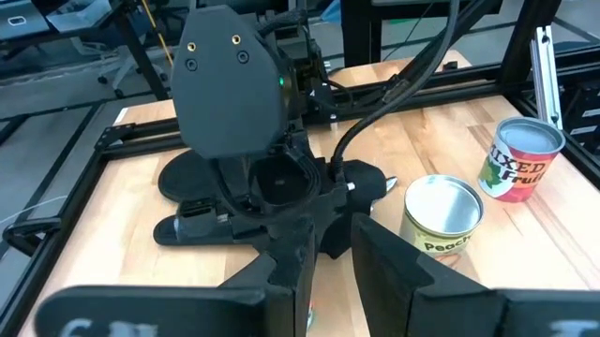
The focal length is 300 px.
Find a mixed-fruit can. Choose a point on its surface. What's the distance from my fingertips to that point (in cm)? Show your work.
Where the fingertips would meet: pixel (330, 225), depth: about 11.0 cm
Mixed-fruit can: pixel (520, 159), depth: about 32.7 cm
Ahead = object depth - fingertip depth = 32.7 - 11.0 = 21.7 cm
Right of the fingertips: about 22.7 cm
Down from the fingertips: about -3.3 cm
Total distance = sqrt(ahead^2 + right^2 + down^2) = sqrt(21.7^2 + 22.7^2 + (-3.3)^2) = 31.6 cm
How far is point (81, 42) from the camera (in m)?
2.313
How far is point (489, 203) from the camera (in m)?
0.379
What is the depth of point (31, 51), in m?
2.974
